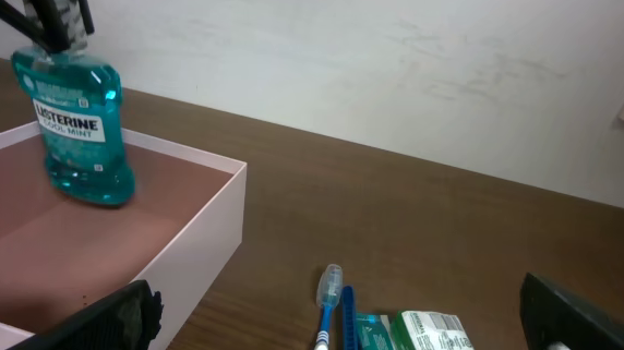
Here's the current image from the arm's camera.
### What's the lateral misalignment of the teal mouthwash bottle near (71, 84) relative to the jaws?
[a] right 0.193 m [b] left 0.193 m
b

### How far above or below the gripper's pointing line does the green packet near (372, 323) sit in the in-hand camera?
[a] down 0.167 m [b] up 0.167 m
a

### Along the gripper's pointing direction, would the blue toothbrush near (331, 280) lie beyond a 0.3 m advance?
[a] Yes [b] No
b

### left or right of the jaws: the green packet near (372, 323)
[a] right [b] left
a

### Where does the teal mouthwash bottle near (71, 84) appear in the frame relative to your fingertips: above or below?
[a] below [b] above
b

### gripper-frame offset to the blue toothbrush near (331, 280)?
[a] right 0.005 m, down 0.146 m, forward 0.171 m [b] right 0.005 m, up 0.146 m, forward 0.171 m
a

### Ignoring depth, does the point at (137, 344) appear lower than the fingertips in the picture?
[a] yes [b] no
a

